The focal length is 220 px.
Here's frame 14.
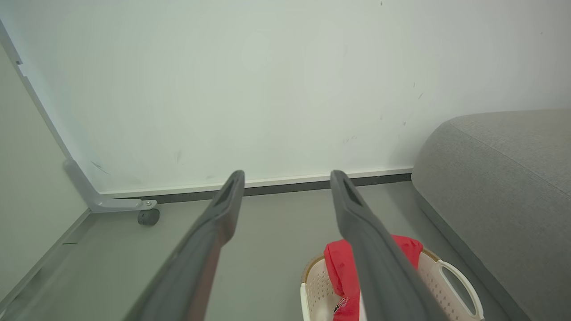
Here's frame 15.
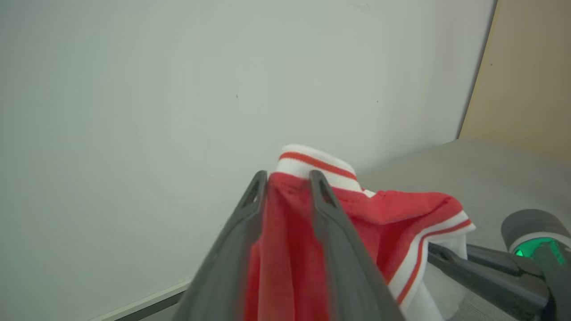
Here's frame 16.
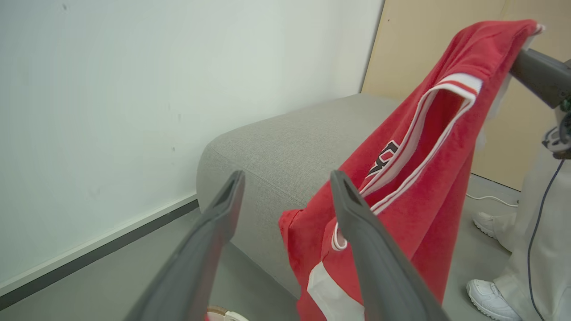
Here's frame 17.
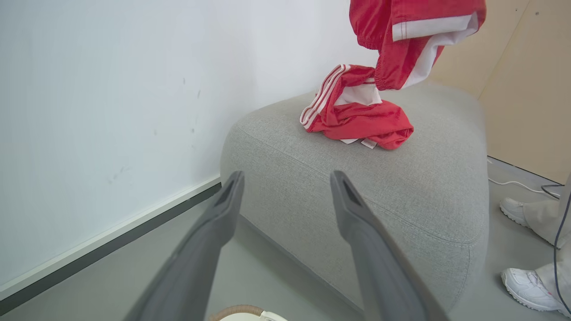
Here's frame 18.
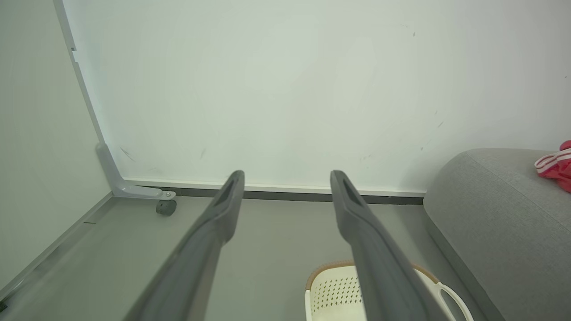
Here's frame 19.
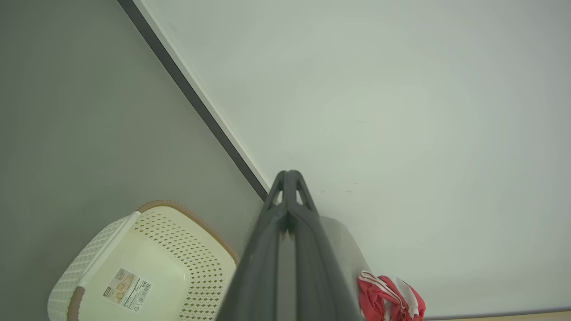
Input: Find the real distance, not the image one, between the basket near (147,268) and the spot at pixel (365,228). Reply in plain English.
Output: The real-world distance between the basket near (147,268) and the spot at pixel (365,228) is approximately 0.784 meters.
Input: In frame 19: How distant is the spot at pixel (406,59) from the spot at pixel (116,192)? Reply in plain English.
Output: The real-world distance between the spot at pixel (116,192) and the spot at pixel (406,59) is approximately 0.750 meters.
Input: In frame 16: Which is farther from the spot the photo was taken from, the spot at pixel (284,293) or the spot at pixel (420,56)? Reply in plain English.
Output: As for the spot at pixel (284,293) and the spot at pixel (420,56), the farther away is the spot at pixel (420,56).
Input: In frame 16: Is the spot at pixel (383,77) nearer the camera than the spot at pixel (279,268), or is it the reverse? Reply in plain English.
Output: Of the spot at pixel (279,268) and the spot at pixel (383,77), the one nearer the lens is the spot at pixel (279,268).
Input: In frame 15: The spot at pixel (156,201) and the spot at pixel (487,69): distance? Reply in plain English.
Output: Taking depth into account, the spot at pixel (156,201) and the spot at pixel (487,69) are 1.617 meters apart.
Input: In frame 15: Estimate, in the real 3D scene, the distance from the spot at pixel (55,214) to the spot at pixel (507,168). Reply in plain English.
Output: The real-world distance between the spot at pixel (55,214) and the spot at pixel (507,168) is approximately 1.360 meters.
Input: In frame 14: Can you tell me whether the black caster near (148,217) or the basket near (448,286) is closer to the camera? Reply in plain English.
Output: Between the black caster near (148,217) and the basket near (448,286), the one more in the foreground is the basket.
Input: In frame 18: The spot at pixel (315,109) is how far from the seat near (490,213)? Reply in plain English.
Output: Between the seat near (490,213) and the spot at pixel (315,109), the distance is 0.520 meters.
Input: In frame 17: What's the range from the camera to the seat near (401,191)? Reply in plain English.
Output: The seat near (401,191) sits 0.349 meters from the camera.
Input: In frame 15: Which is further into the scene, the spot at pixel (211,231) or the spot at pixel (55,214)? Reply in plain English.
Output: Of the spot at pixel (211,231) and the spot at pixel (55,214), the one with the larger depth is the spot at pixel (211,231).
